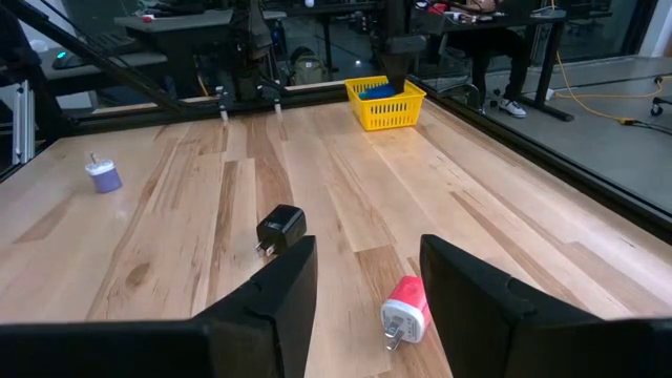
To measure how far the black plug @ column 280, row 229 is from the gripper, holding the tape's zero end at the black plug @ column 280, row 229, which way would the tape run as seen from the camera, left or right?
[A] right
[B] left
A

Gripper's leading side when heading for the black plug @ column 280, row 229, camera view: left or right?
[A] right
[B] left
B

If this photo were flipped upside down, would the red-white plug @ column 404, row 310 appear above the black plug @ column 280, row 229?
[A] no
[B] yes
B

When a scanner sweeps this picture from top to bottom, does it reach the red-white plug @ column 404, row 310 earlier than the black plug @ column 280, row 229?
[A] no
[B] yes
A

